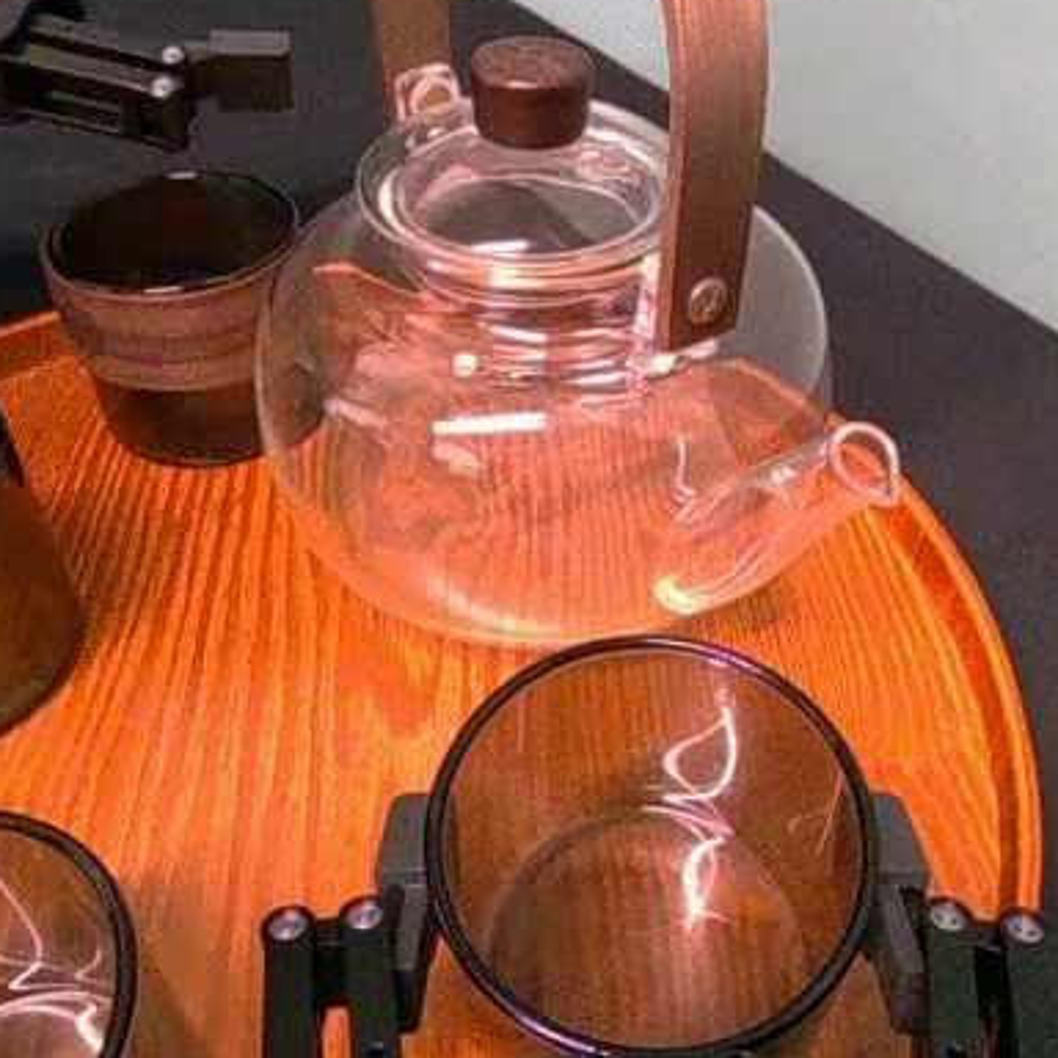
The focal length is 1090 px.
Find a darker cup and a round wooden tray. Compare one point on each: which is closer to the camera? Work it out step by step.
Darker cup: pixel (177, 343), depth ~ 28.3 cm
Round wooden tray: pixel (238, 723), depth ~ 24.8 cm
Comparison: 24.8 < 28.3
Closer: round wooden tray
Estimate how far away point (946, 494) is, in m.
0.315
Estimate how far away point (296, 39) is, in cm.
58.1
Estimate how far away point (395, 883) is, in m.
0.161
